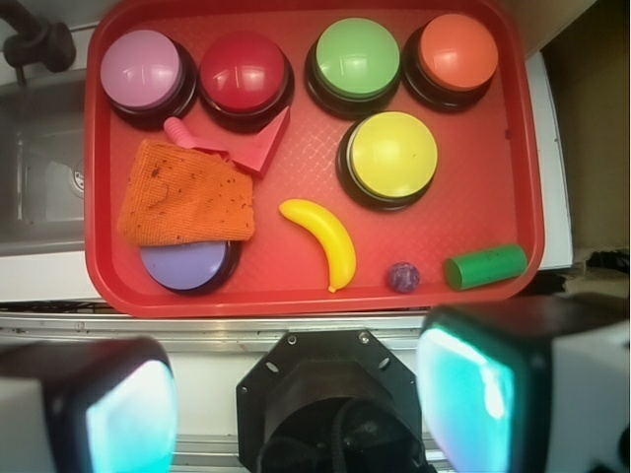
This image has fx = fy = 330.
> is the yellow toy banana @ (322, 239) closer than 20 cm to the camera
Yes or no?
no
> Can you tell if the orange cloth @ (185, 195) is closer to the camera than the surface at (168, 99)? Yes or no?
yes
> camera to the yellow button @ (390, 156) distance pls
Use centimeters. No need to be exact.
It's 26 cm away.
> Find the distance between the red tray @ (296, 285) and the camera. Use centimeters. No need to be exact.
Approximately 29 cm.
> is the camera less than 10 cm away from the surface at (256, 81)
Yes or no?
no
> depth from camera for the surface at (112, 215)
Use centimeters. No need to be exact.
30 cm or so.
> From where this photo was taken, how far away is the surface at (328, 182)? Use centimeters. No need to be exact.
Looks like 29 cm.
